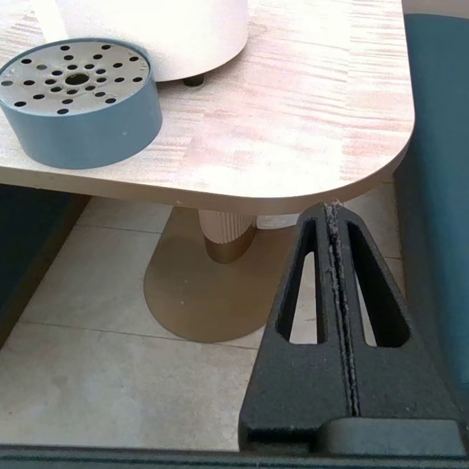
The round drip tray is approximately 11.2 centimeters in width.
The z-distance from the camera to the round drip tray is 31.6 centimeters.
